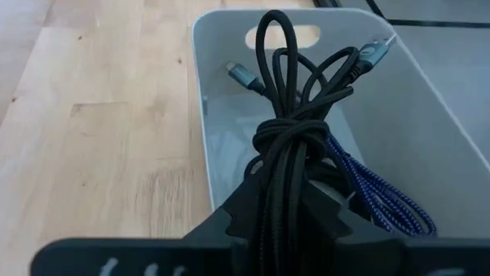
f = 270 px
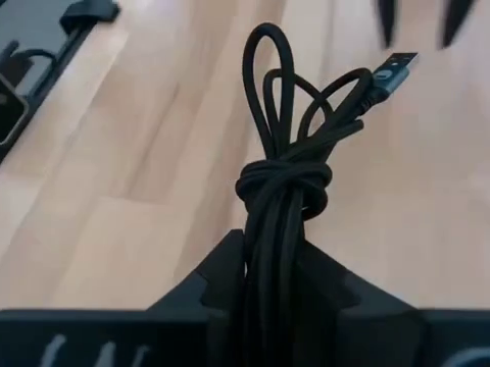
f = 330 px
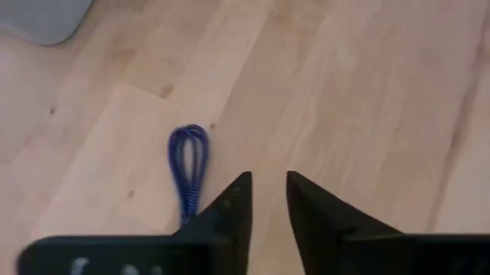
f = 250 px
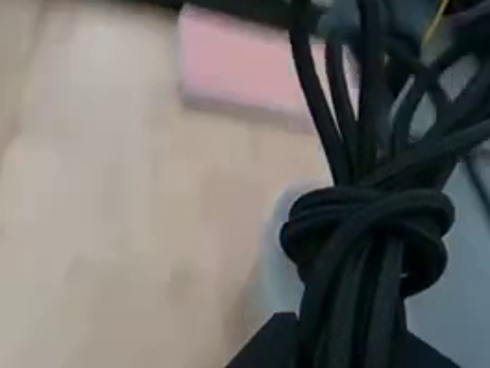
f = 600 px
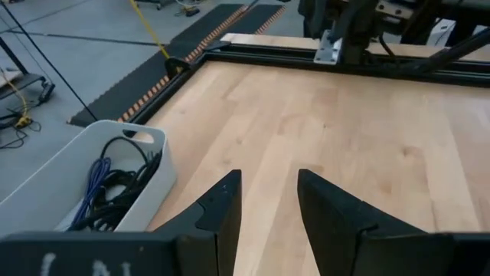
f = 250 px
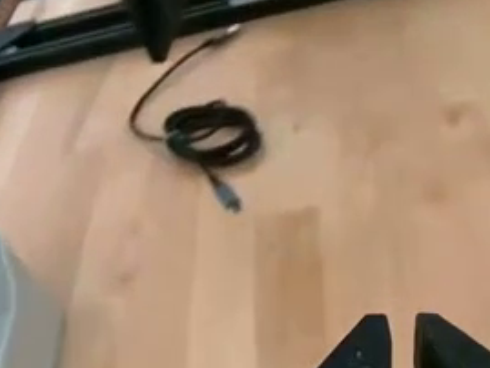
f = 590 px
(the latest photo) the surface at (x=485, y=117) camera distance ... 446 mm
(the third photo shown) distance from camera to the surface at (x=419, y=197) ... 199 mm
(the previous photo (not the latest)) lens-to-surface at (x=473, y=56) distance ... 534 mm
